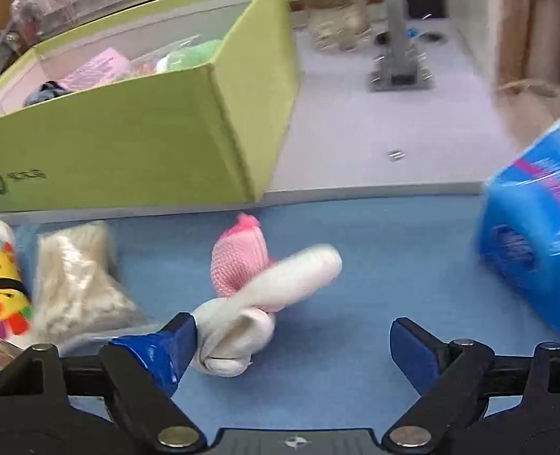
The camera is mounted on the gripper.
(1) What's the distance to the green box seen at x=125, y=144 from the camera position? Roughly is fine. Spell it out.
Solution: one hundred ninety-eight millimetres
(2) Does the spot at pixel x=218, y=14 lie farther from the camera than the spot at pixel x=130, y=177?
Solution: yes
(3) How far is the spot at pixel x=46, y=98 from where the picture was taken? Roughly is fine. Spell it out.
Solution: two hundred seven millimetres
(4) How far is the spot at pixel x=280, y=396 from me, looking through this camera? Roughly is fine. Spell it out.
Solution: one hundred sixty-three millimetres
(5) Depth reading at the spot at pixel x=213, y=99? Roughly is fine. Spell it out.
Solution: one hundred sixty-six millimetres
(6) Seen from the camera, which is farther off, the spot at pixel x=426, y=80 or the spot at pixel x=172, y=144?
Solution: the spot at pixel x=426, y=80
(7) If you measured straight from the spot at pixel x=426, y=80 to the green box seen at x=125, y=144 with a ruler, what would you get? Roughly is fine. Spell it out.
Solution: two hundred ten millimetres
